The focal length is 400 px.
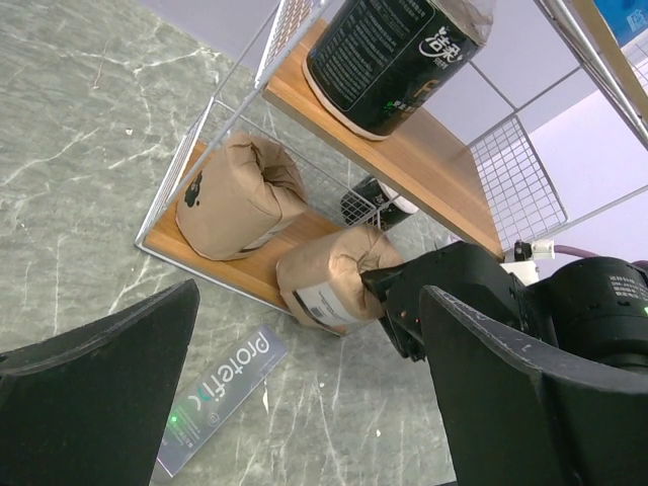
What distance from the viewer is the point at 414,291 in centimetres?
25.7

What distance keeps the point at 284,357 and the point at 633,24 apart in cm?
46.2

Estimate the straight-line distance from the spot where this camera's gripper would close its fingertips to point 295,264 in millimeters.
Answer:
312

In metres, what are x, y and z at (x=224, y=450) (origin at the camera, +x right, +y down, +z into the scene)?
(-0.096, 0.201, 0.386)

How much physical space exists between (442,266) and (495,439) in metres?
0.173

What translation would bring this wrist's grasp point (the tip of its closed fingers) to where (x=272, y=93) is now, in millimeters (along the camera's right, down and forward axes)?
(-29, -123, 126)

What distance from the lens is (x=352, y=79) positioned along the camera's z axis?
29.3cm

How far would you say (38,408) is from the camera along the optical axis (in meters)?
0.068

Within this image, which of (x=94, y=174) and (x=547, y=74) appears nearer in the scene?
(x=94, y=174)

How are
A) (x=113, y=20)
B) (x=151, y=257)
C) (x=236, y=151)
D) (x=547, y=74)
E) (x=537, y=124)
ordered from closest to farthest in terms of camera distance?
1. (x=236, y=151)
2. (x=151, y=257)
3. (x=113, y=20)
4. (x=547, y=74)
5. (x=537, y=124)

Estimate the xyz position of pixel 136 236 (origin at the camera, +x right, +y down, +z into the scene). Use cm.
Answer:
(-20.2, -0.9, 42.8)

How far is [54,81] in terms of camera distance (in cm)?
44.9

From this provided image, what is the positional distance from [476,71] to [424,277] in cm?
72.0

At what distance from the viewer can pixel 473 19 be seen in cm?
26.9

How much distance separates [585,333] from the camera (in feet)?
0.733

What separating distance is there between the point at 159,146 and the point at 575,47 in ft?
1.482

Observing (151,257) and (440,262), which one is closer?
(440,262)

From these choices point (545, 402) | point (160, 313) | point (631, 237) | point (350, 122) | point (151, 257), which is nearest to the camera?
point (545, 402)

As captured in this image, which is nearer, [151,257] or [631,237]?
[151,257]

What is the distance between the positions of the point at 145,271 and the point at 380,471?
0.377 metres

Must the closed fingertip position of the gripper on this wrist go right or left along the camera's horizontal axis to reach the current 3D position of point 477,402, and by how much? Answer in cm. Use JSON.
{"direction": "right", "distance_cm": 4.3}

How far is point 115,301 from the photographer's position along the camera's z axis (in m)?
0.383

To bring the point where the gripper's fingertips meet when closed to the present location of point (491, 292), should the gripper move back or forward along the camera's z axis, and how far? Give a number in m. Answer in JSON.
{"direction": "forward", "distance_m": 0.079}

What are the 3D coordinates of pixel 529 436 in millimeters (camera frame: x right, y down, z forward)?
(37, 35, 71)

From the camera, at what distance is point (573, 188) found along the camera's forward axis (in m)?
0.863

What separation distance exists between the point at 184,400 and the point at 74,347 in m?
0.293

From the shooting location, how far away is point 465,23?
0.264 metres
